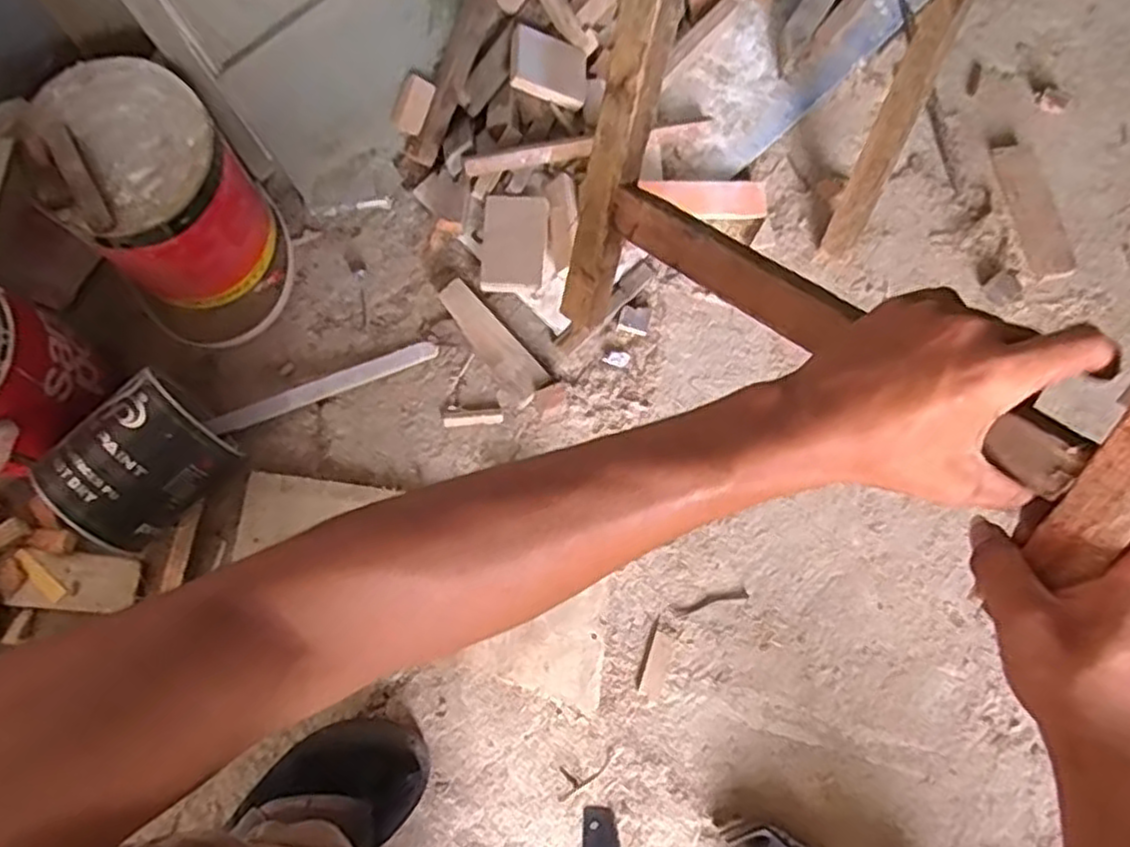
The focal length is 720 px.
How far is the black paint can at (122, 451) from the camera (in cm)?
63.2
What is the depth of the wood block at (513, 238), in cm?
71.6
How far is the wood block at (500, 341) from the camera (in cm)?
70.8
